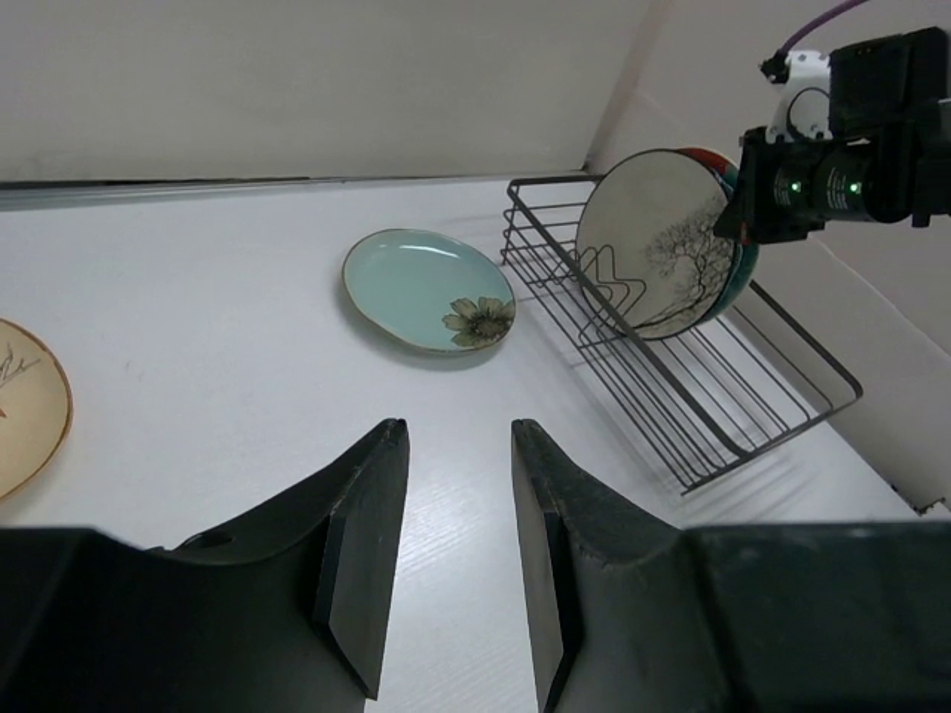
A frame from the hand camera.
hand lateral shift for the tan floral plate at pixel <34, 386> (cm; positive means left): 33.0
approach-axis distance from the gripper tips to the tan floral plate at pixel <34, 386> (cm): 18.0
